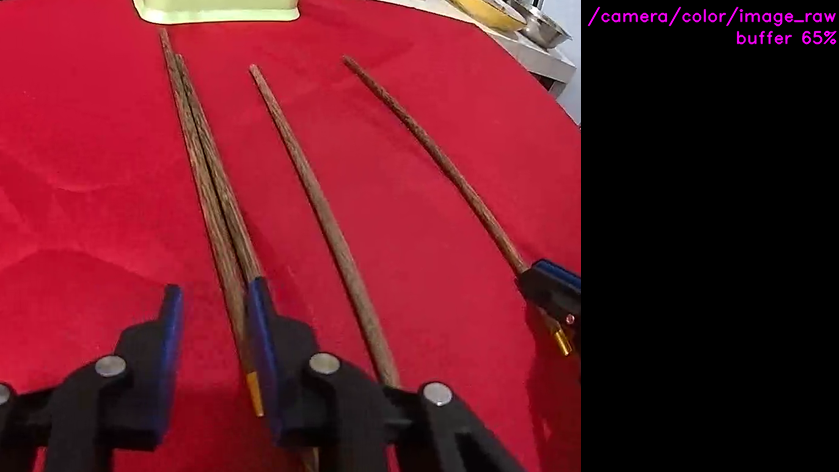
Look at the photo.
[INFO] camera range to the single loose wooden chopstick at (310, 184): 177 millimeters
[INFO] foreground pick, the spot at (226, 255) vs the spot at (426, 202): the spot at (226, 255)
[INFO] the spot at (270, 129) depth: 196 millimeters
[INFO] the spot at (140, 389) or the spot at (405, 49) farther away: the spot at (405, 49)
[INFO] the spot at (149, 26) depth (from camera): 235 millimeters
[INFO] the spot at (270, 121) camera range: 201 millimeters
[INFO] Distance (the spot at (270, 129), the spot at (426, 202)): 94 millimeters
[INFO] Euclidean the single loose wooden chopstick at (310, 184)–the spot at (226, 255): 57 millimeters
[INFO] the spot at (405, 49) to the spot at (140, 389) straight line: 350 millimeters
